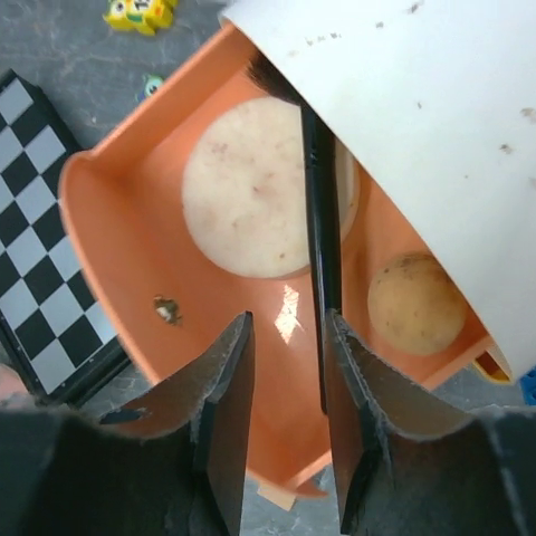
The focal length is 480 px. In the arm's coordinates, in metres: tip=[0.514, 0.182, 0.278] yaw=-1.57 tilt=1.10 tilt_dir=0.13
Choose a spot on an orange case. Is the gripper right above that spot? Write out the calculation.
Orange case: at (143, 259)
Going straight down, the gripper lands at: (369, 348)
Gap right in the picture ≈ -0.087 m
Gap up in the picture ≈ 0.037 m
Picture right, in the arm's axes = (cos(yaw), sin(yaw)) = (cos(-1.57), sin(-1.57)) = (0.001, -1.000)
Picture up, in the arm's axes = (-sin(yaw), cos(yaw)) = (1.000, 0.001)
Move = gap right × picture right + gap up × picture up = -0.087 × (0.001, -1.000) + 0.037 × (1.000, 0.001) = (0.037, 0.087) m
Target = tip + move = (0.514, 0.182) + (0.037, 0.087) = (0.551, 0.269) m
Length of the move = √(0.037² + 0.087²) = 0.095 m
Lined up (within 0.02 m)? 0.095 ≥ 0.02, so no
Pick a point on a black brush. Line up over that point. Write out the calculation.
Black brush: at (324, 226)
Going straight down, the gripper lands at: (369, 348)
Gap right in the picture ≈ 0.002 m
Gap up in the picture ≈ 0.046 m
Picture right, in the arm's axes = (cos(yaw), sin(yaw)) = (cos(-1.57), sin(-1.57)) = (0.001, -1.000)
Picture up, in the arm's axes = (-sin(yaw), cos(yaw)) = (1.000, 0.001)
Move = gap right × picture right + gap up × picture up = 0.002 × (0.001, -1.000) + 0.046 × (1.000, 0.001) = (0.046, -0.002) m
Target = tip + move = (0.514, 0.182) + (0.046, -0.002) = (0.560, 0.180) m
Length of the move = √(0.046² + (-0.002)²) = 0.046 m
Already lined up (within 0.02 m)? 0.046 ≥ 0.02, so no
